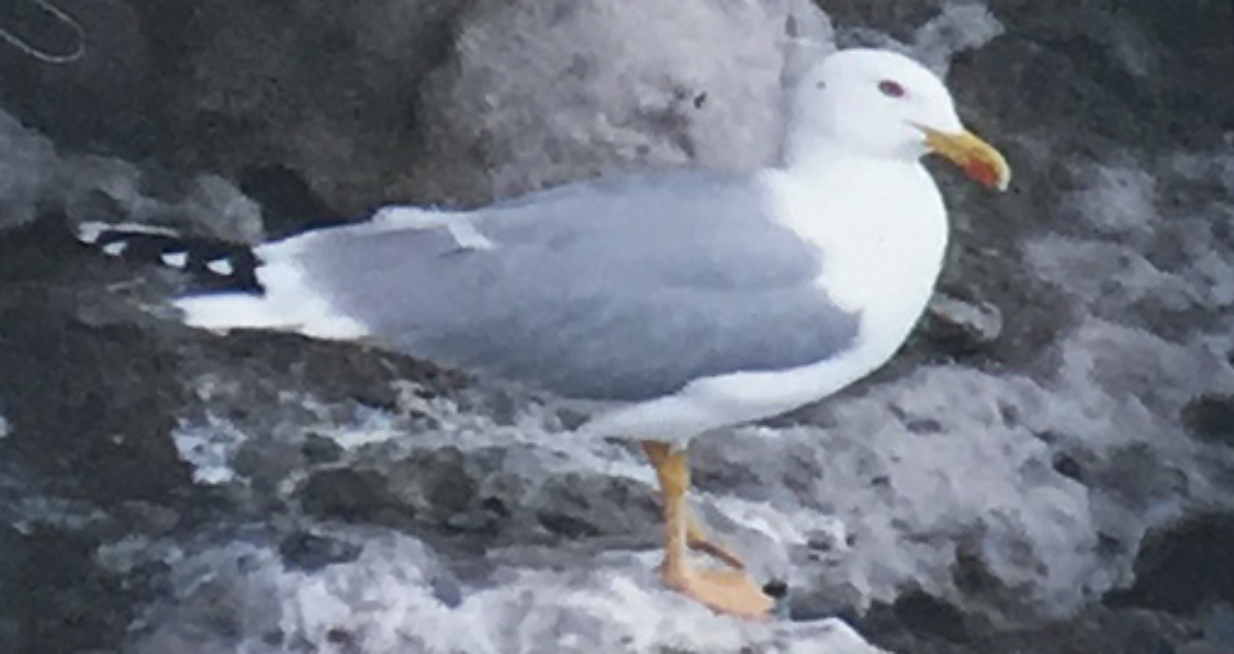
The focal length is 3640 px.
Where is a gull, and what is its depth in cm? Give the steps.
Location: (660, 283)
Edges: (186, 319), (1003, 188)
Apparent size = sqrt((1003 - 186)**2 + (319 - 188)**2) = 827 px
Physical size ~ 50.0 cm
Depth = focal length * physical size / apparent size = 3640 * 50.0 / 827 = 220.1 cm
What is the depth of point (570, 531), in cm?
241.4
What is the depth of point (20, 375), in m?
2.44
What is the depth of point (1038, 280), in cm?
252.1
